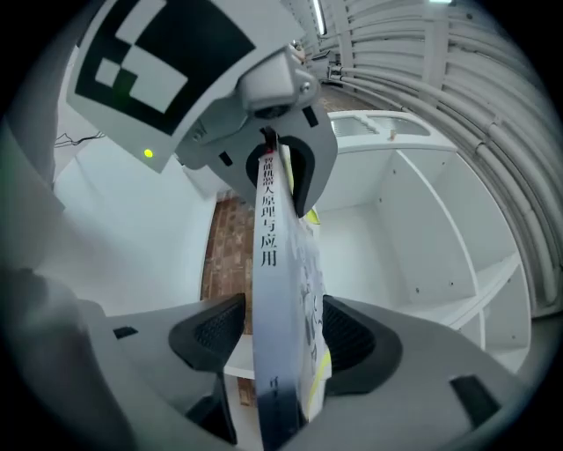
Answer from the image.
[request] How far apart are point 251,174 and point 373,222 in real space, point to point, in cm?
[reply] 51
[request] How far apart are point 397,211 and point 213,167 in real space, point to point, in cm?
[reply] 47
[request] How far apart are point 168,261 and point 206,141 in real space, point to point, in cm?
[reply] 57
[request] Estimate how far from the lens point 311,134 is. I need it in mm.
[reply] 98
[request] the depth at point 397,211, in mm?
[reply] 330
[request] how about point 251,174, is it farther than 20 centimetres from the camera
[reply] No
